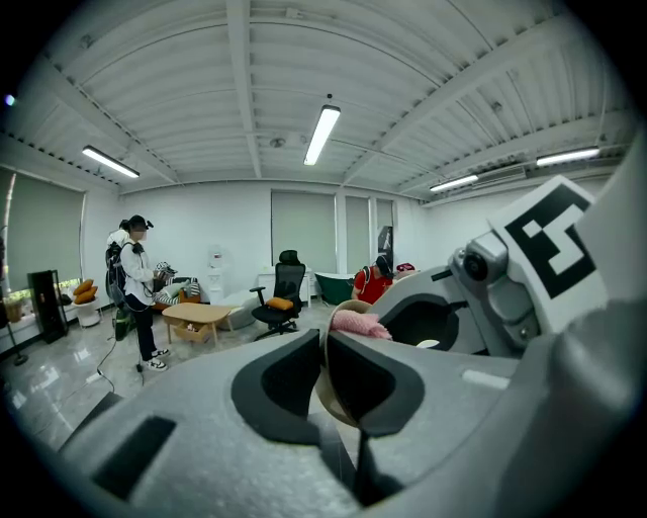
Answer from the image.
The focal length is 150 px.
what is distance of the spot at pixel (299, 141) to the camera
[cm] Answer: 173cm
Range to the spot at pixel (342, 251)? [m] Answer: 3.65m
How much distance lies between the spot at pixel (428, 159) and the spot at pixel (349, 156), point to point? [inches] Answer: 62in
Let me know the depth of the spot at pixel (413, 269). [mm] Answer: 3330mm
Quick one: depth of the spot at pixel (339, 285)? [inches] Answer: 115in
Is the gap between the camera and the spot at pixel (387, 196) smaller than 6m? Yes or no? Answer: Yes
